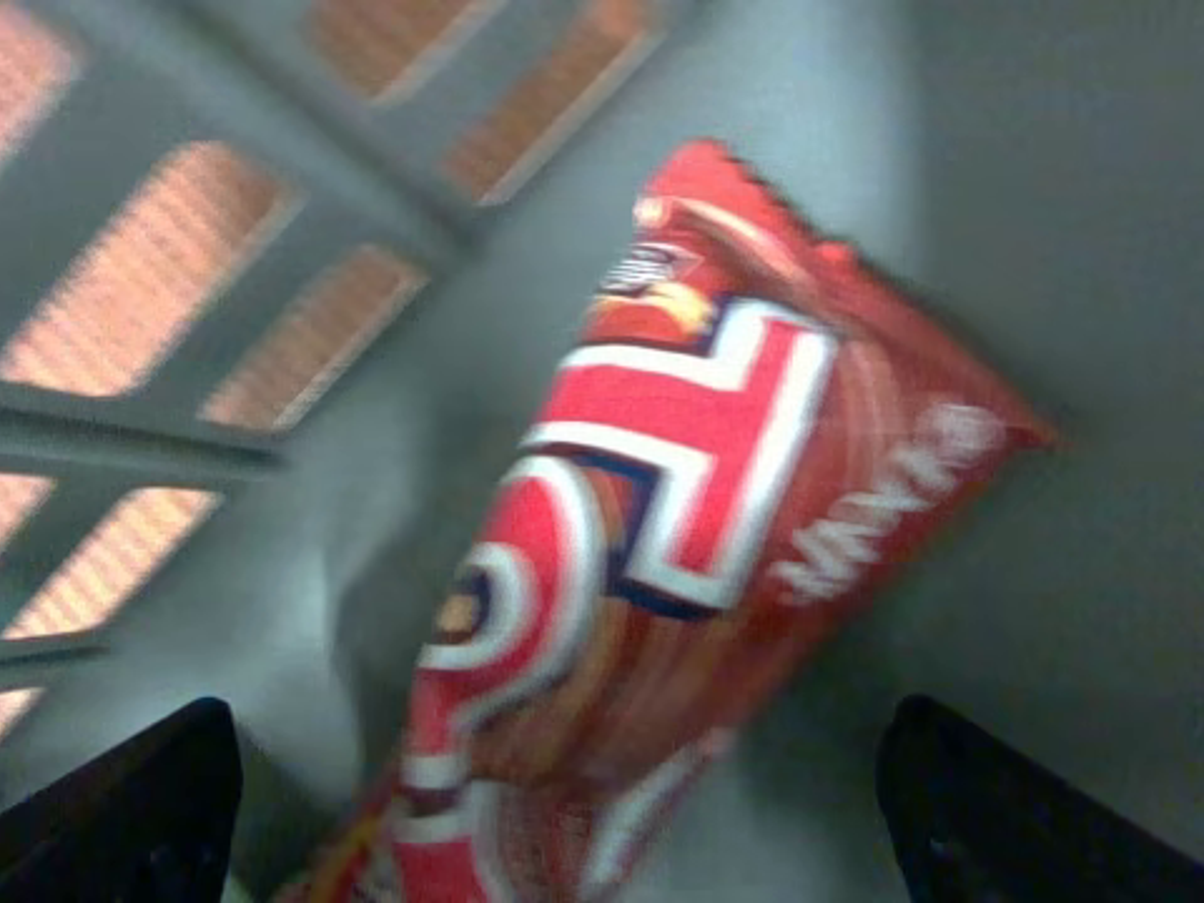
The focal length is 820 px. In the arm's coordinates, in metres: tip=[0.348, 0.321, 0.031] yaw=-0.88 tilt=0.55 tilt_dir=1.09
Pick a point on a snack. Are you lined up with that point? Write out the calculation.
Snack: pixel (771, 427)
Spot straight below the gripper: (551, 741)
Error right in the picture ≈ 0.024 m
Error up in the picture ≈ 0.037 m
Picture right, in the arm's axes = (cos(yaw), sin(yaw)) = (cos(-0.88), sin(-0.88)) = (0.637, -0.771)
Picture up, in the arm's axes = (-sin(yaw), cos(yaw)) = (0.771, 0.637)
Move = error right × picture right + error up × picture up = 0.024 × (0.637, -0.771) + 0.037 × (0.771, 0.637) = (0.044, 0.005) m
New position = tip + move = (0.348, 0.321) + (0.044, 0.005) = (0.392, 0.326) m
Distance to move = √(0.044² + 0.005²) = 0.044 m
Lined up (within 0.02 m)? 0.044 ≥ 0.02, so no
